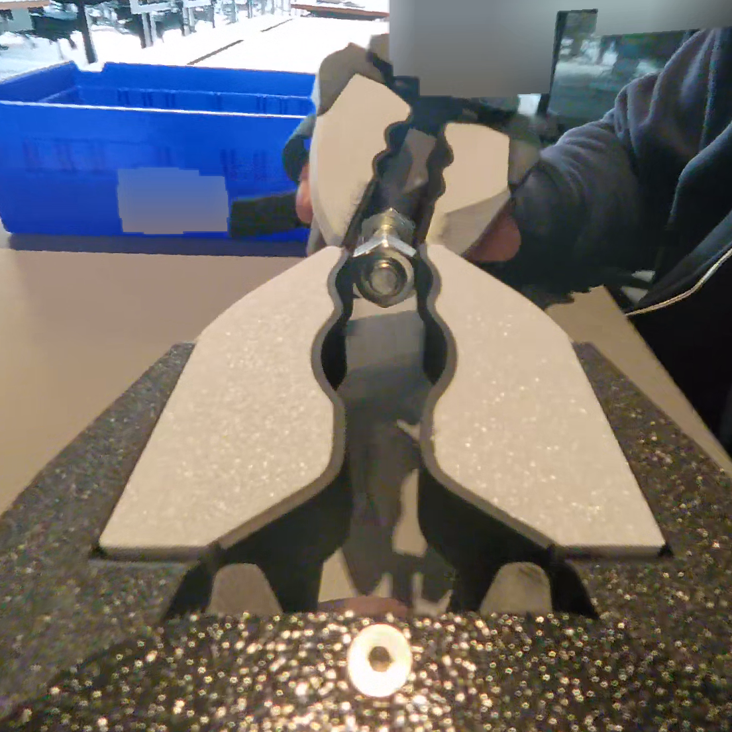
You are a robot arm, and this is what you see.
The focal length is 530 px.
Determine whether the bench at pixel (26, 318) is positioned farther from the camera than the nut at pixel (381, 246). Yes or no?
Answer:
Yes.
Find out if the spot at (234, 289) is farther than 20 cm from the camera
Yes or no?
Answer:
Yes.
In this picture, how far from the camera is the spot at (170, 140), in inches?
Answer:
14.5 in.
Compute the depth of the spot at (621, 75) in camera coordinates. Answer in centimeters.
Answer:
245.4 cm.
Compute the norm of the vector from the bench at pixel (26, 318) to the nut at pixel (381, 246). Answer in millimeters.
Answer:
292 mm.
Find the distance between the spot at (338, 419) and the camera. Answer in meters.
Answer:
0.080 m.
